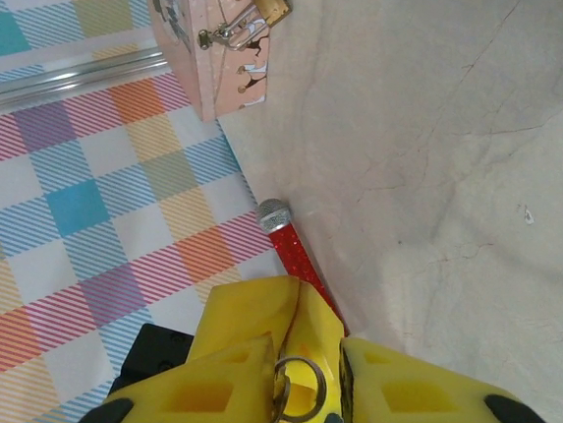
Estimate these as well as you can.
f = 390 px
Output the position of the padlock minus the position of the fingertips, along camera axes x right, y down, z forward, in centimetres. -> [-2.7, -22.7, 26.2]
